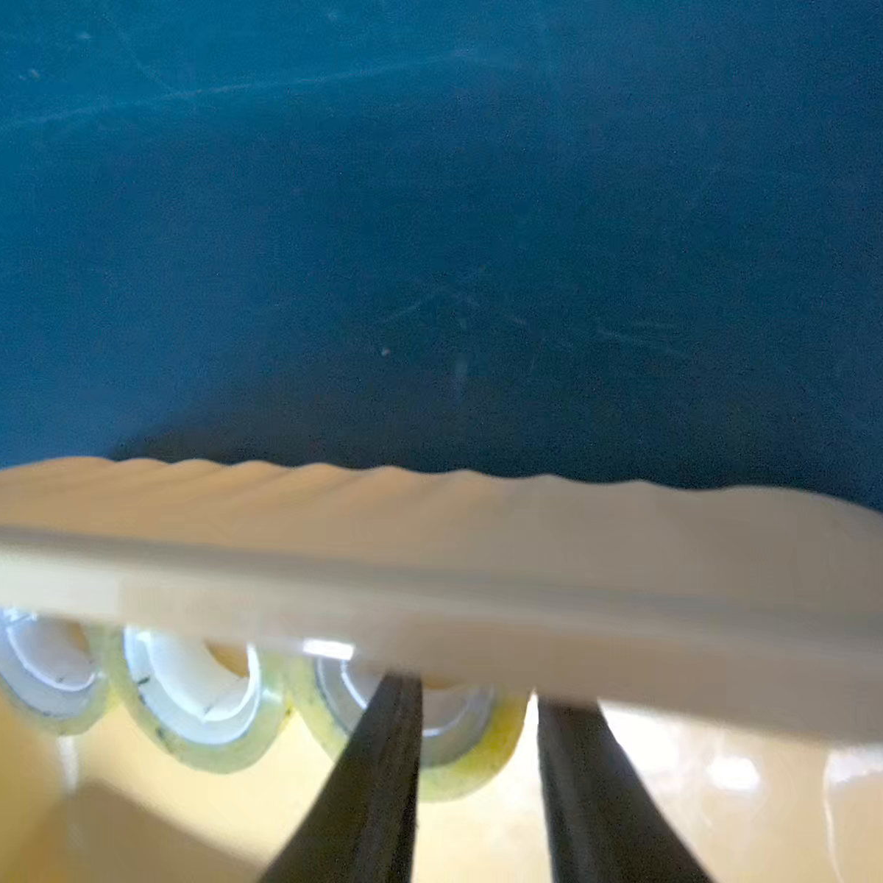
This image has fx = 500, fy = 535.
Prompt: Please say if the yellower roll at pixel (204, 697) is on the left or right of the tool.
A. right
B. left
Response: B. left

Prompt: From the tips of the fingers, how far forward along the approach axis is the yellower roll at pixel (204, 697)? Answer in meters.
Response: 0.007 m.

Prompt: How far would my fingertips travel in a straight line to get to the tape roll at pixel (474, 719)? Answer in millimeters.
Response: 11 mm.

